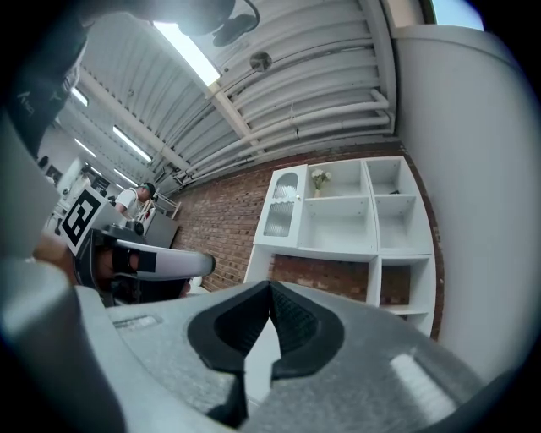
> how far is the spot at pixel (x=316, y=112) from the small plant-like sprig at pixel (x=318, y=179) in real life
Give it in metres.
About 0.851 m.
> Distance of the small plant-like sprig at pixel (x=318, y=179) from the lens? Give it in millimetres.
About 914 mm.
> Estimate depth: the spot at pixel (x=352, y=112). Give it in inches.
About 37.4 in.
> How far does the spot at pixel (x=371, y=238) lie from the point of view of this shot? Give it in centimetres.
About 58.4 cm.
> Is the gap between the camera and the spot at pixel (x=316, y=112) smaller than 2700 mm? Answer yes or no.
Yes.
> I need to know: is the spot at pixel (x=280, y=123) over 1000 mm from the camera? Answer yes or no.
Yes.
